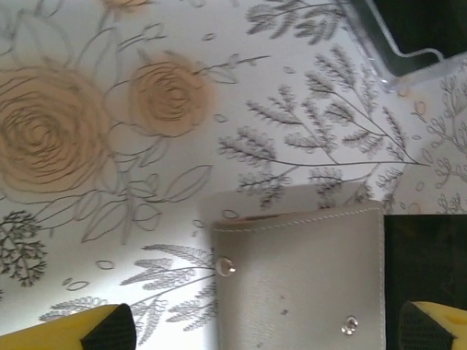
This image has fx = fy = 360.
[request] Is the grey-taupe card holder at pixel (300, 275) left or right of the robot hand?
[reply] right
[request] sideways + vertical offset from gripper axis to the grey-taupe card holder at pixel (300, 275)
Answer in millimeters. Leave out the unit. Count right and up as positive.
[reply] [14, -21]
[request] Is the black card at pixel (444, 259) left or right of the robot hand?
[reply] right
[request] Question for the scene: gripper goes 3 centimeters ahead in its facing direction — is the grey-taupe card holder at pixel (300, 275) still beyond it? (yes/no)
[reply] Yes.
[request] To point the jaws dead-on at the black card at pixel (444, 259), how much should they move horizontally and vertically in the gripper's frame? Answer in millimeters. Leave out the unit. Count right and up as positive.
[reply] [79, -25]
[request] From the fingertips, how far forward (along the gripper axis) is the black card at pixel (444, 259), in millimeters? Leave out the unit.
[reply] 59
